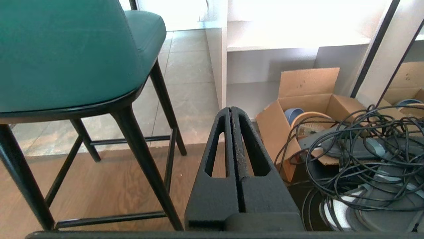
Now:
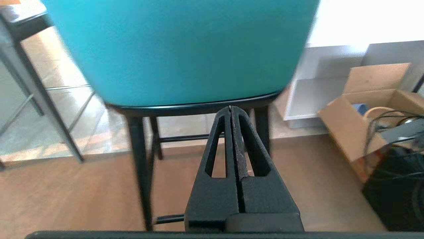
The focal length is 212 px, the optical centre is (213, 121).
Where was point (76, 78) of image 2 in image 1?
hidden
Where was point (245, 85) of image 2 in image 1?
[50, 96]
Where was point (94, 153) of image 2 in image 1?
[35, 155]
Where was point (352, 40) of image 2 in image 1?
[275, 44]
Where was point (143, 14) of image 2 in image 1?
out of view
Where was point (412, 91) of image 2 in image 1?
[350, 96]
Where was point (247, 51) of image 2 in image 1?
[21, 64]
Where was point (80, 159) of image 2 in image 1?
hidden
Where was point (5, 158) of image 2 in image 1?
out of view
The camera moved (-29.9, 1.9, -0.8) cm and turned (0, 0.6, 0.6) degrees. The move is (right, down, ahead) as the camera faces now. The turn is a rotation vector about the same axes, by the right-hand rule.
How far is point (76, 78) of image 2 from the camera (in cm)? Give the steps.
In image 1: hidden, so can't triangulate
Depth ≈ 158.5 cm
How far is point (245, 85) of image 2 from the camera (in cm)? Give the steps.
In image 1: (50, 96)
Lens distortion: small
Corrected for the turn = (50, 96) rotated by (0, -0.6, -0.6) degrees = (46, 98)
Shift in x = 46 - 245 = -199 px
Pixels from centre = 46 - 213 = -167 px
Depth = (focal length * move right - pixels from centre * move ahead) / shift = (212 * (-29.9) - (-167) * (-0.8)) / (-199) = (-6338.8 - 133.6) / (-199) = -6472.4 / (-199) = 32.5 cm
